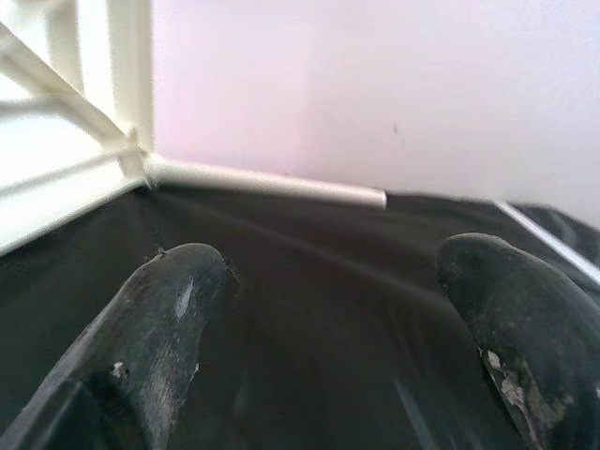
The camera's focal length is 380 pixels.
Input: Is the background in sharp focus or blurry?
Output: Somewhat blurry
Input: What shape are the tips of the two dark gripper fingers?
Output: Rounded
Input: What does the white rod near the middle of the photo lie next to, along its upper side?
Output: It lies next to the base of a pale, pinkish-white upright surface.
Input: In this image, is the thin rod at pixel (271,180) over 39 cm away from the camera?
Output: yep
